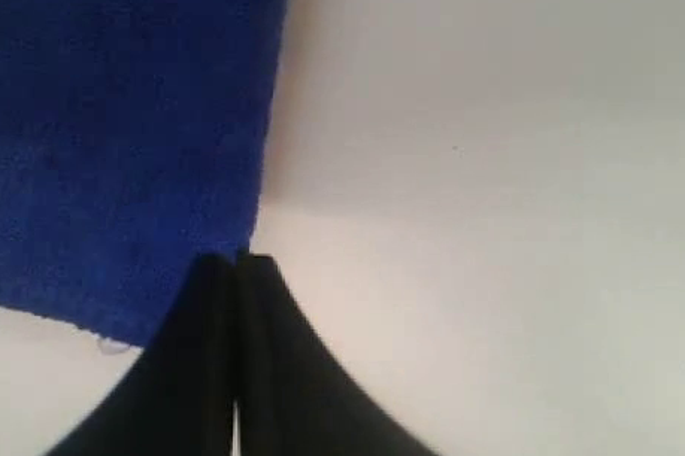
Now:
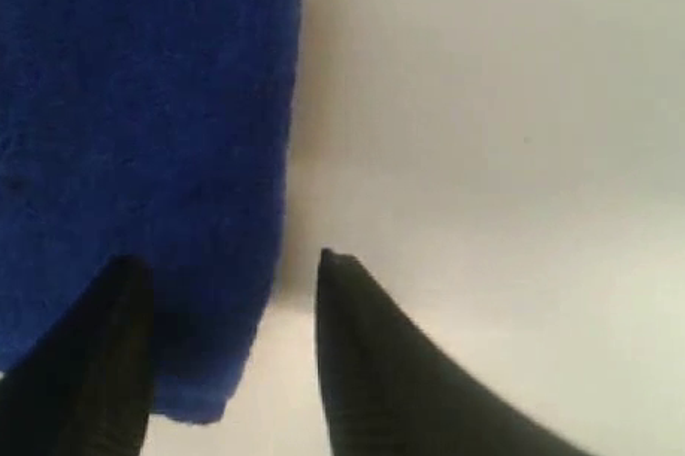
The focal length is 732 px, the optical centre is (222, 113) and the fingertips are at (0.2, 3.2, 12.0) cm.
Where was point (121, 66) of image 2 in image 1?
[140, 72]
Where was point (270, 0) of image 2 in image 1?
[256, 31]
